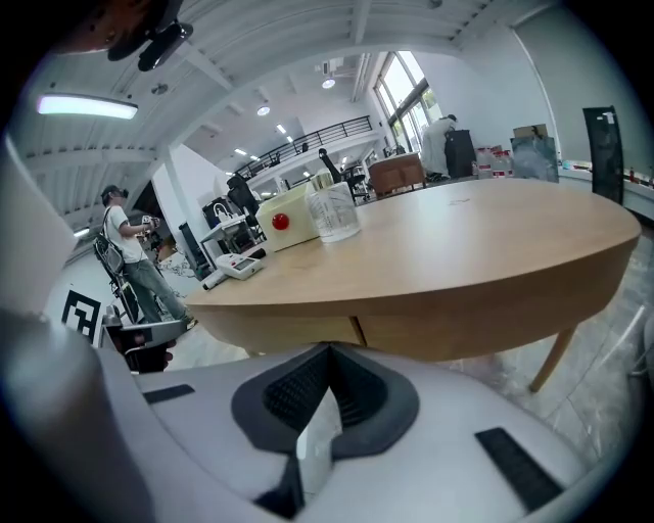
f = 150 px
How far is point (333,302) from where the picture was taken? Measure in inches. 3.8 in
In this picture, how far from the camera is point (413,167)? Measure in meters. 1.508 m
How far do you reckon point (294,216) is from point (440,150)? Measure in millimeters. 3524 mm
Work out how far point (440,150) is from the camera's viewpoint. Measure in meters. 2.150 m
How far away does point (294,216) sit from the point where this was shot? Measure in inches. 10.2 in
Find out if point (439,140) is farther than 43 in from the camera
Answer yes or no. yes
